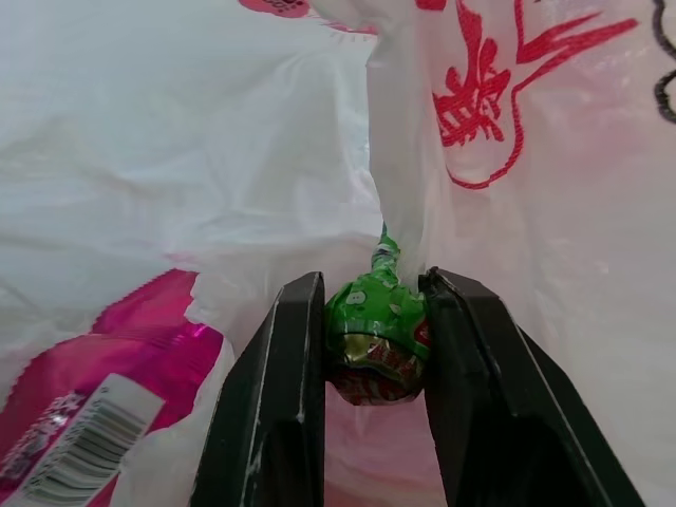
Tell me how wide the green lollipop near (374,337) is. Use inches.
0.7
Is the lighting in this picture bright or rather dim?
Rather dim and soft
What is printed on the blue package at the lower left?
The package is pink, and it has a barcode.
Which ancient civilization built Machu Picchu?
Machu Picchu was built by the Inca in the 15th century.
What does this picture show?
A black two-fingered gripper holds a wrapped lollipop against white plastic bags with red printing, with a bright pink package at the lower left.
